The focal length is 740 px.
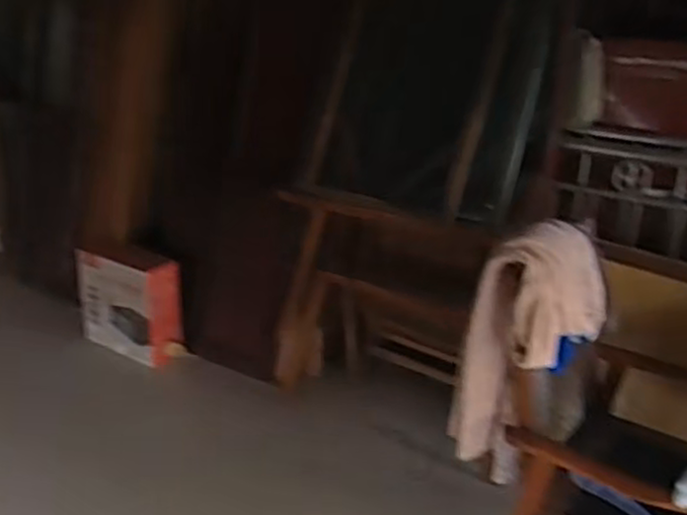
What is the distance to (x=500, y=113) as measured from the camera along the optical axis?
2.324 meters

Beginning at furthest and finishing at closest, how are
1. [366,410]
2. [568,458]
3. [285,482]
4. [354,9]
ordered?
[366,410] > [354,9] > [285,482] > [568,458]

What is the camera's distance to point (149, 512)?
2.281 meters

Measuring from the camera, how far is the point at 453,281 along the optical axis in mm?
2426

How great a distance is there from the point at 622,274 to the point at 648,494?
931 millimetres

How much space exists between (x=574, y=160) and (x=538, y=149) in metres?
0.134

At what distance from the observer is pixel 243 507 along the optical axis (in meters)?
2.208

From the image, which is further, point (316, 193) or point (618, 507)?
point (316, 193)

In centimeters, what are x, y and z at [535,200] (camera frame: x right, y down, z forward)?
(64.3, -19.0, 253.3)

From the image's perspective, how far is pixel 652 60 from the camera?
7.600 ft

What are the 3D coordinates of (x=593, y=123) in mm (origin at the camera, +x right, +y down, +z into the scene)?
(814, -436, 2471)

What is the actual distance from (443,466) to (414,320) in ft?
1.879

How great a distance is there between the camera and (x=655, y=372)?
2.180m

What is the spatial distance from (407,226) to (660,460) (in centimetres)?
101.8

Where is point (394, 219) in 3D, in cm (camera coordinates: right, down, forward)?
(16.5, -12.4, 243.7)

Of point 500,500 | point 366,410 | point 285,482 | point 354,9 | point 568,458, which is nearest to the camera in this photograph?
point 568,458

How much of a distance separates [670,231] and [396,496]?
3.970 feet

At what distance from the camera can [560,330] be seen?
1.600m

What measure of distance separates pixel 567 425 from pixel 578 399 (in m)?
0.090

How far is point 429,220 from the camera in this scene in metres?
2.390

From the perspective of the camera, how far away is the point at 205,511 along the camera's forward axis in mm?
2245

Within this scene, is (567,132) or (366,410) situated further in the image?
(366,410)

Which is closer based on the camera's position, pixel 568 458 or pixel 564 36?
pixel 568 458
